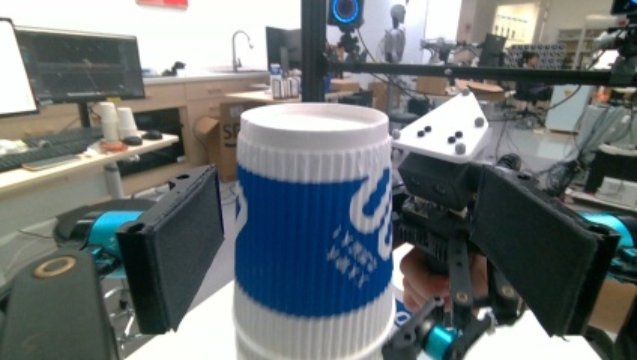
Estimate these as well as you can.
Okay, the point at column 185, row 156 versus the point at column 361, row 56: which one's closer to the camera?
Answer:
the point at column 361, row 56
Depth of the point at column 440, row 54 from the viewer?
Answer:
3.79m
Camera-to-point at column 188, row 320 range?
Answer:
0.52m
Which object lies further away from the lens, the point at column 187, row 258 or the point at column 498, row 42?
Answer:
the point at column 498, row 42
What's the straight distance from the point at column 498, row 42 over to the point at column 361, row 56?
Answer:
1.92m
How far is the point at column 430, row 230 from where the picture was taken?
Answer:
0.21m
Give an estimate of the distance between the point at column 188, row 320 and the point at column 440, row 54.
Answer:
4.02m
